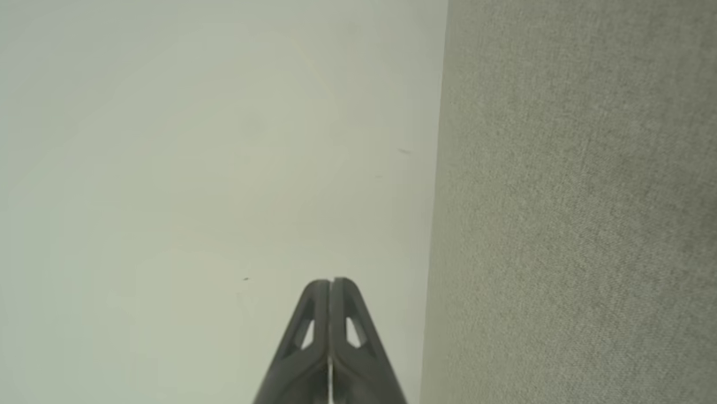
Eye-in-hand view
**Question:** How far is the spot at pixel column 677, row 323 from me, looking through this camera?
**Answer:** Roughly 14.7cm.

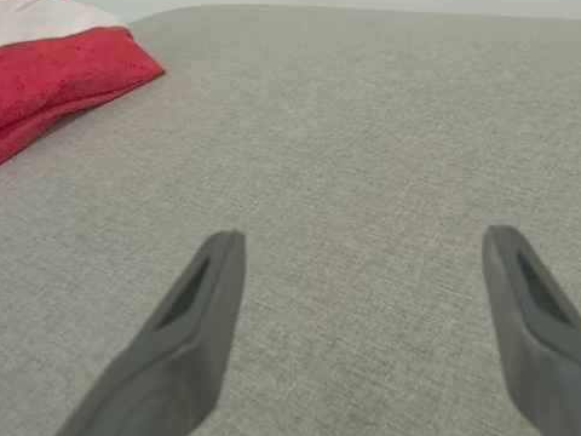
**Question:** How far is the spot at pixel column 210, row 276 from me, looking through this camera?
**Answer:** Roughly 10.3cm.

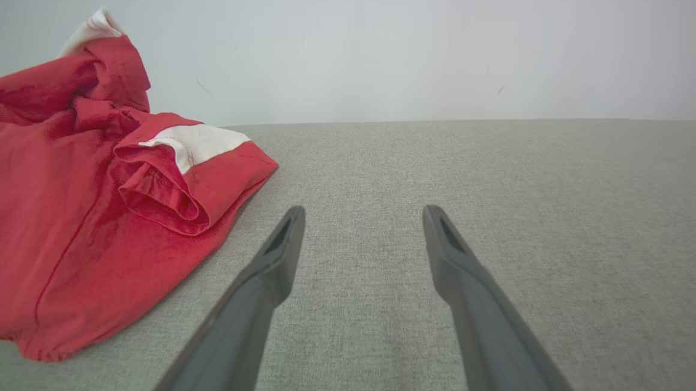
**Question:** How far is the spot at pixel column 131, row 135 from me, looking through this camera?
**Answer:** Roughly 21.4cm.

